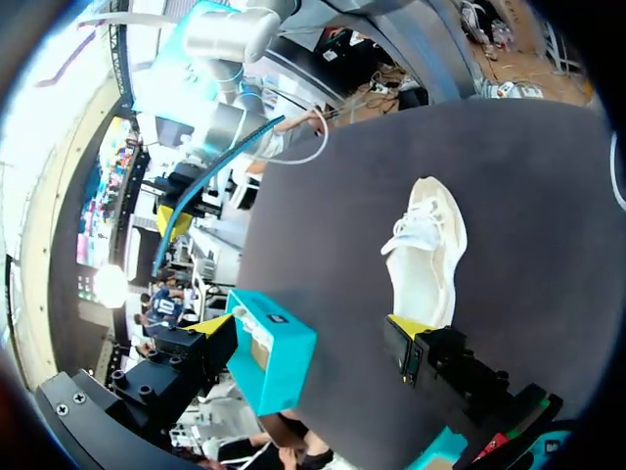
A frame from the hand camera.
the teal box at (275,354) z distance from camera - 44.2 centimetres
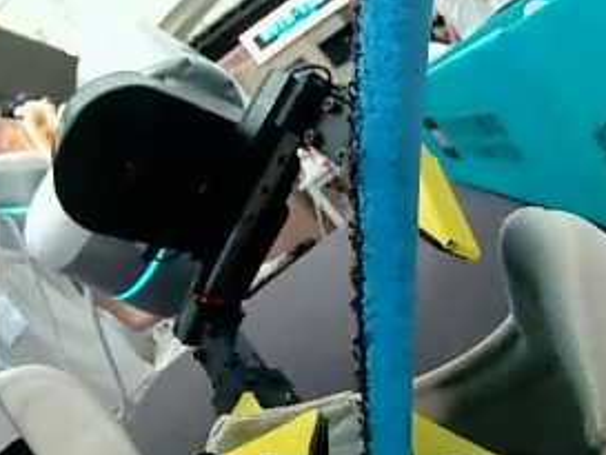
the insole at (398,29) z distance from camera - 5.5 centimetres
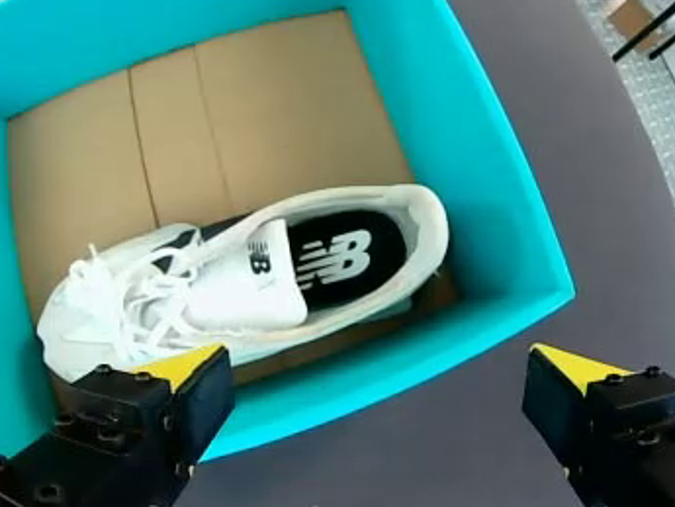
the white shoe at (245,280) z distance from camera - 20.7 centimetres
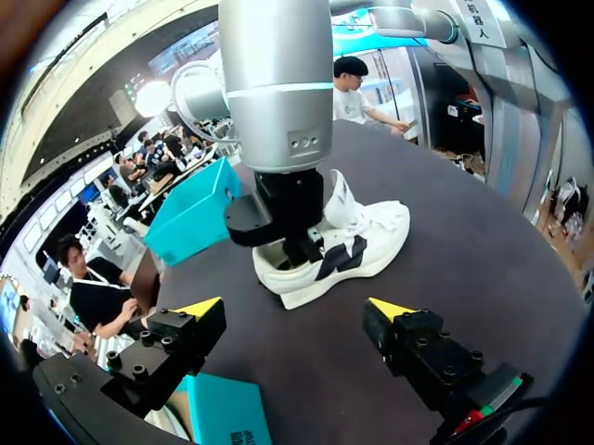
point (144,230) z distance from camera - 179.1 centimetres
